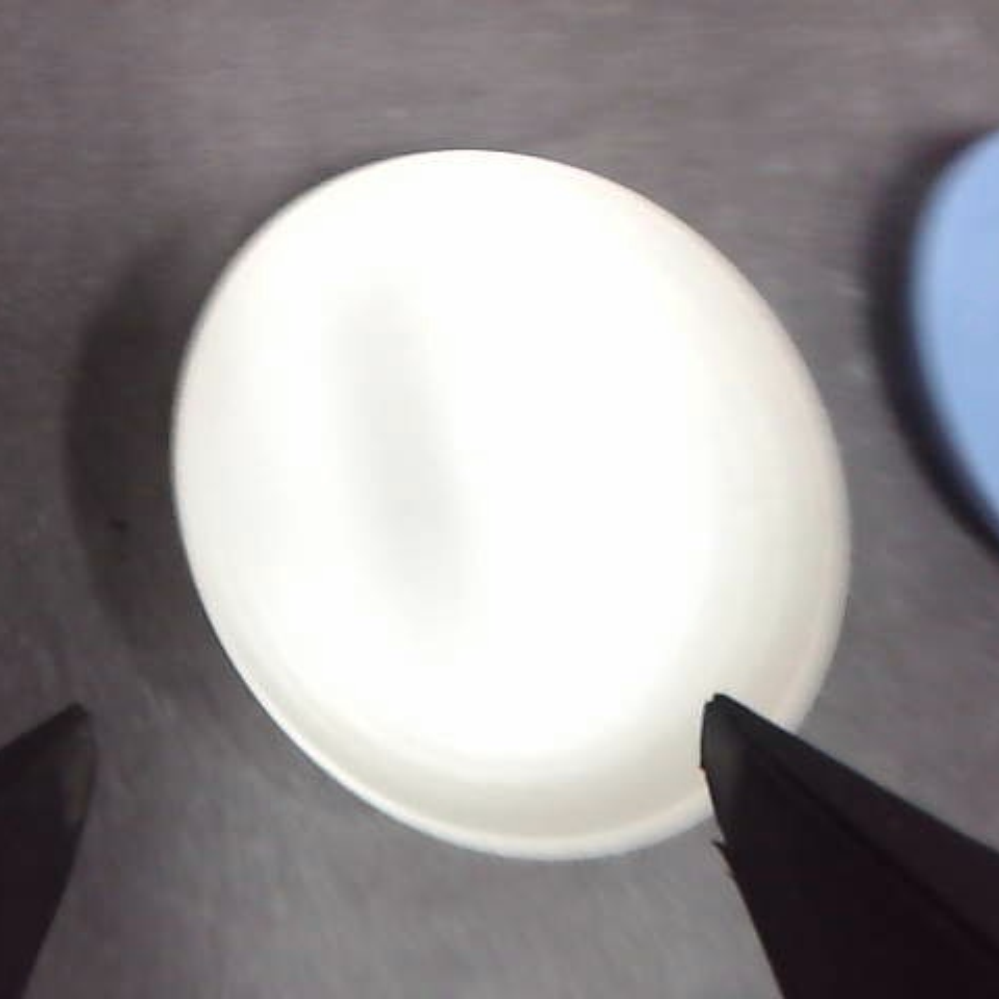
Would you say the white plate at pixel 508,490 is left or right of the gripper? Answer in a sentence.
For alignment with the white plate at pixel 508,490, the direction of travel is right.
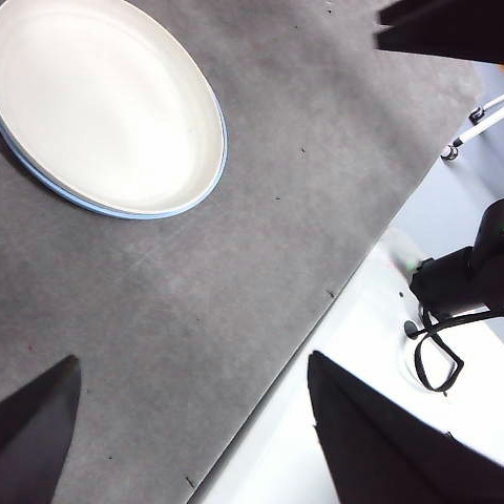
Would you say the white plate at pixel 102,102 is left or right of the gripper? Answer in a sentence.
For alignment with the white plate at pixel 102,102, the direction of travel is left.
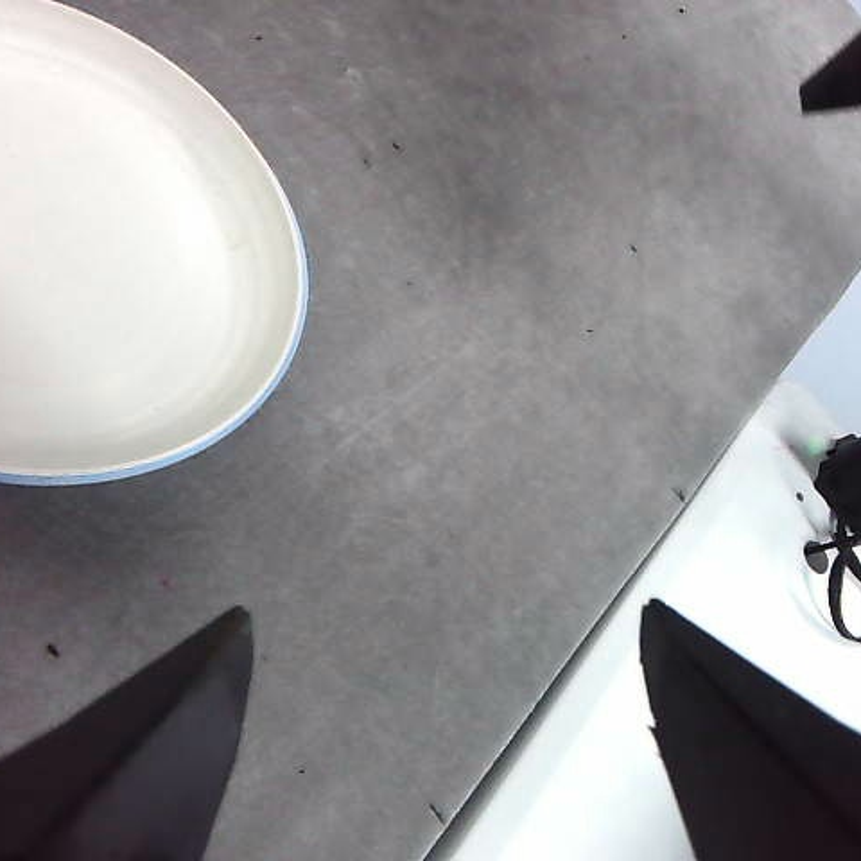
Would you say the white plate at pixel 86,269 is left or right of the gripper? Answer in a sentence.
For alignment with the white plate at pixel 86,269, the direction of travel is left.
